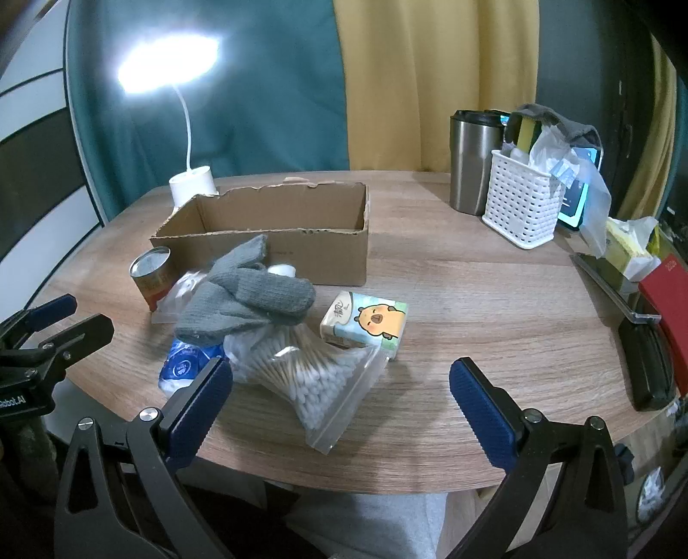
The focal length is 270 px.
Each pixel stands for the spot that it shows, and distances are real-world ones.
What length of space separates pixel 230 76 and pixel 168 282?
48.5 cm

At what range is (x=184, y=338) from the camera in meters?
0.180

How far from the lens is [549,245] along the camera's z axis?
0.990 ft

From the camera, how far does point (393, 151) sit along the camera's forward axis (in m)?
0.523

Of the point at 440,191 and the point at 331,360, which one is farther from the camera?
the point at 440,191

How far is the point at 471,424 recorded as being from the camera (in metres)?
0.079

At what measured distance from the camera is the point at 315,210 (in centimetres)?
34.1

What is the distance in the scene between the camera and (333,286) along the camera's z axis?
276 millimetres

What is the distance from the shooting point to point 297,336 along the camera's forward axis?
0.643 ft

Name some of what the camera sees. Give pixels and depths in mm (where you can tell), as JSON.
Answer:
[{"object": "white wall", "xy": [26, 99]}, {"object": "wooden desk", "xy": [473, 301], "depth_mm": 243}]

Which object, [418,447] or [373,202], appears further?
[373,202]

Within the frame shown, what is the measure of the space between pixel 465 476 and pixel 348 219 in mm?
311

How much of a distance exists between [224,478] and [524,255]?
50.7 centimetres

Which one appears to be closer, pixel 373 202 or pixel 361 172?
pixel 373 202

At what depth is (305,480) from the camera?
13.7 centimetres

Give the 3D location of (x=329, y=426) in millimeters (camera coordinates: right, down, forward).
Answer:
(-6, 93, 153)

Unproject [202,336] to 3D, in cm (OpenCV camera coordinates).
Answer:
(-9.9, 4.1, 17.4)

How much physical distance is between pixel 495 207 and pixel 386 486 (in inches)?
14.24
